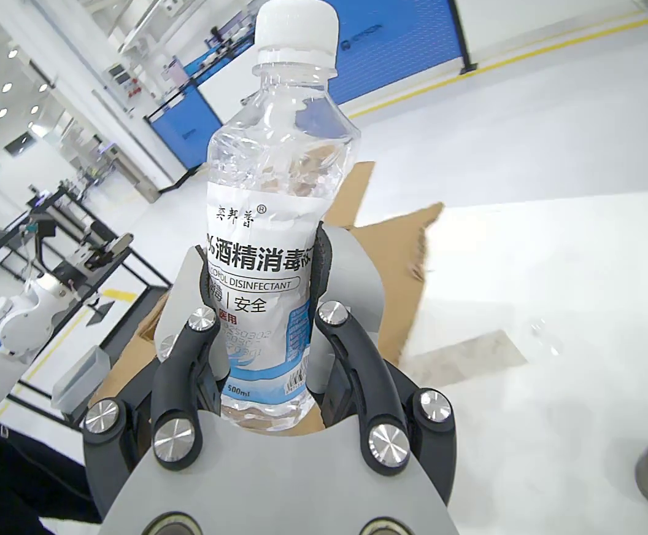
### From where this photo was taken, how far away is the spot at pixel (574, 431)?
approximately 29.0cm

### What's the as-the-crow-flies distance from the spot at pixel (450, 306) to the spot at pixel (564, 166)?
approximately 146.1cm

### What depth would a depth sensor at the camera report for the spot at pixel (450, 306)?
approximately 43.2cm

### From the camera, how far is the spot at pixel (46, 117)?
approximately 427.9cm

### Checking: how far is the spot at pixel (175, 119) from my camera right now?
approximately 395.3cm

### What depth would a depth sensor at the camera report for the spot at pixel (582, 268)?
approximately 38.1cm

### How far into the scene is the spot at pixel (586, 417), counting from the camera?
approximately 29.3cm

